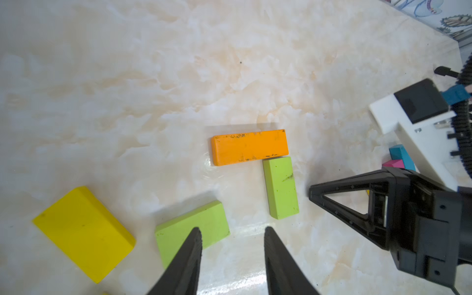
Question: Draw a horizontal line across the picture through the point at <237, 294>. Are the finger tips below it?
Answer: No.

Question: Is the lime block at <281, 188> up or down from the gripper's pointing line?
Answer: down

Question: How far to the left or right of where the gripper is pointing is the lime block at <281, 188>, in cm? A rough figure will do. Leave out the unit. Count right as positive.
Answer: 5

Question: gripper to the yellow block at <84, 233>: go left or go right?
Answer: left

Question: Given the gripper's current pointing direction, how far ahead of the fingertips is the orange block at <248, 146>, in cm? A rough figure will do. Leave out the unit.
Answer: 9

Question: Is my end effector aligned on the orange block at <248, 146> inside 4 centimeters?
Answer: Yes.

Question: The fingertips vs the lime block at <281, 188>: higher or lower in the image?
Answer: Lower.

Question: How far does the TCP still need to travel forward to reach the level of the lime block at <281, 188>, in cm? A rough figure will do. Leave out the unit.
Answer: 8

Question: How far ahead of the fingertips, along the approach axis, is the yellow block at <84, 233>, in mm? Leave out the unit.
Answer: 16

